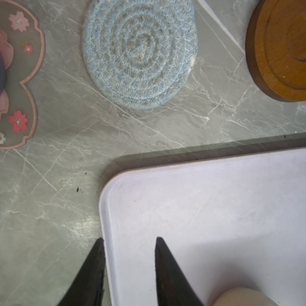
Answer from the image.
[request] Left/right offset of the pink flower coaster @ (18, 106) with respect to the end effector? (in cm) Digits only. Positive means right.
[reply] -10.2
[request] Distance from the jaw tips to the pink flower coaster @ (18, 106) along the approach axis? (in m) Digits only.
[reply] 0.099
